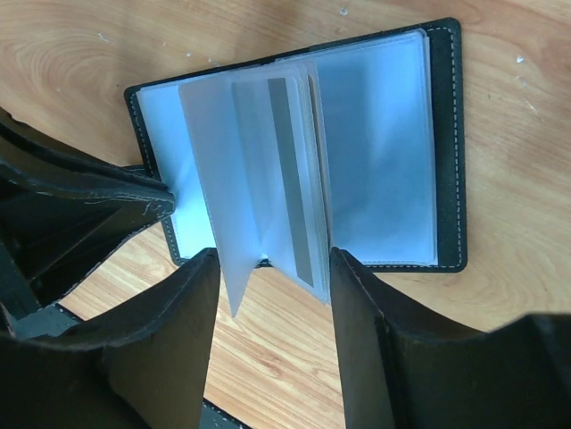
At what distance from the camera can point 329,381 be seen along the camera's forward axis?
22.3 centimetres

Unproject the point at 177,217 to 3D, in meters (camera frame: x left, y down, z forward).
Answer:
(0.060, 0.002, 0.211)

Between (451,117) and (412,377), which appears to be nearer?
(412,377)

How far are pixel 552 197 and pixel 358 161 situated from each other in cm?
7.7

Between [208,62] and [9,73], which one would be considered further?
[9,73]

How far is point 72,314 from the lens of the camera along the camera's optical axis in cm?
28.3

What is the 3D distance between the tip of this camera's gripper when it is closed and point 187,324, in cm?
5.4

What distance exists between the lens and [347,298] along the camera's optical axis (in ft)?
0.35

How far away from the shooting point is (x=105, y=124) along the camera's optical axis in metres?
0.21

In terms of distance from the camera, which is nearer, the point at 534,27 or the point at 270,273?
the point at 534,27

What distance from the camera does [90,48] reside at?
20.0cm

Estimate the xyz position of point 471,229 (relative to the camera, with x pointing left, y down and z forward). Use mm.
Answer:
(-81, 6, 168)

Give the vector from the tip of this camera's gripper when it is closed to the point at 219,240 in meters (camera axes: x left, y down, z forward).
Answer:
(0.018, -0.006, 0.018)

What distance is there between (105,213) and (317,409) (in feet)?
0.55

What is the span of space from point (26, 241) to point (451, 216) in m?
0.18

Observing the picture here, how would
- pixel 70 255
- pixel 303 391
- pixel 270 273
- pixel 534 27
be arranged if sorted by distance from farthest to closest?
1. pixel 303 391
2. pixel 270 273
3. pixel 70 255
4. pixel 534 27

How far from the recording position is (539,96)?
5.68 inches

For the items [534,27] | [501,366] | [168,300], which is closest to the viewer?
[501,366]

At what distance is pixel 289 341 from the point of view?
223 mm

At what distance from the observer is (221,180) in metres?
0.17

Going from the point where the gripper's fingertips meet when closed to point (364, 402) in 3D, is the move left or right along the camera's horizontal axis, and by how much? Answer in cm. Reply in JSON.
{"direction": "right", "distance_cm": 2.9}

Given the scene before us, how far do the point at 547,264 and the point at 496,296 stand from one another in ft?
0.08

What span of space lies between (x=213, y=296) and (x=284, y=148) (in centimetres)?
6.1

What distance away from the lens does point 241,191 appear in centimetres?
17.5

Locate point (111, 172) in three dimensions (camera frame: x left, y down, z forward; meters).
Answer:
(0.079, -0.019, 0.171)

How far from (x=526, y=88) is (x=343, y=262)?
9.7cm

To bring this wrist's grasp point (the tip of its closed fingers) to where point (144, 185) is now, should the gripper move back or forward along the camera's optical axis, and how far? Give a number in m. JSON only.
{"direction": "forward", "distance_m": 0.036}
